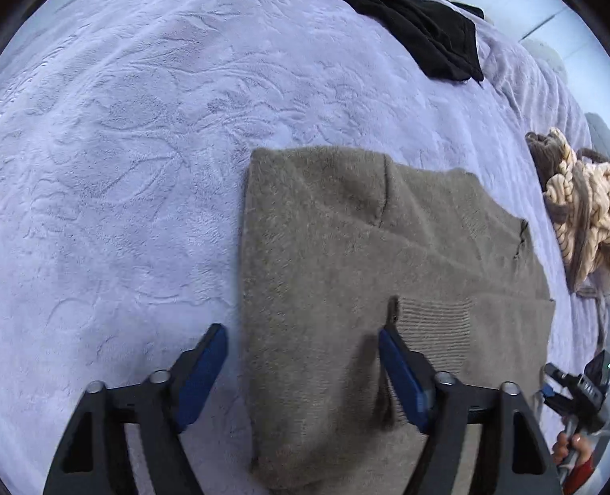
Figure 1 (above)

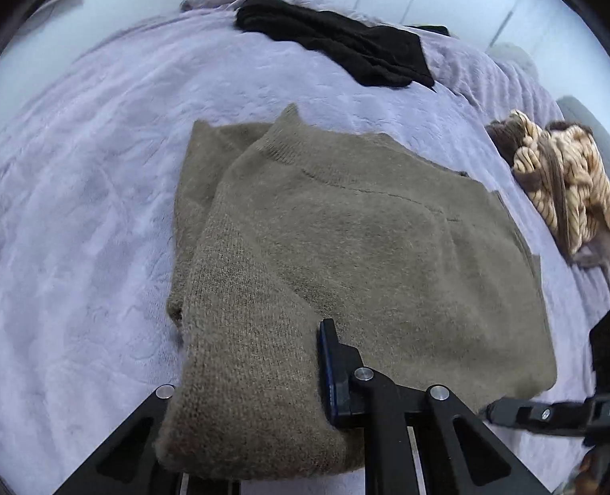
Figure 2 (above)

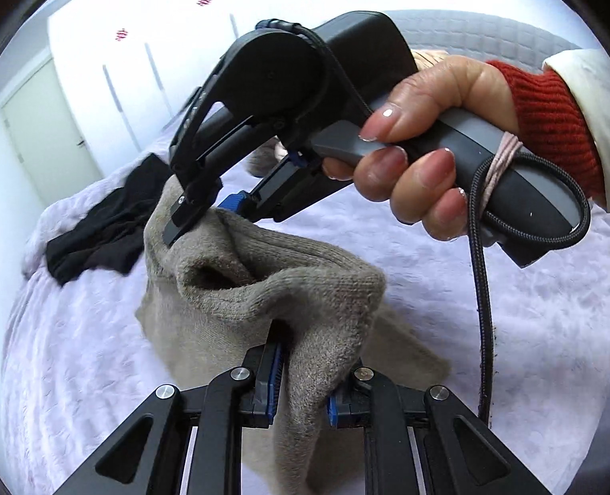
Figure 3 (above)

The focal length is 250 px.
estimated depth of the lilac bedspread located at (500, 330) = 21.8 cm
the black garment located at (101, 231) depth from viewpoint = 47.9 cm
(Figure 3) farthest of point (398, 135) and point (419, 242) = point (419, 242)
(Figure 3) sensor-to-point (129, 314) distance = 32.4 cm
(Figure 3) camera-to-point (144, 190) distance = 57.1 cm
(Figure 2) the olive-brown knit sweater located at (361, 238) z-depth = 17.1 cm
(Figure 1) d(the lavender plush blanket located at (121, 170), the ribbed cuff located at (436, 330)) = 20.0 cm
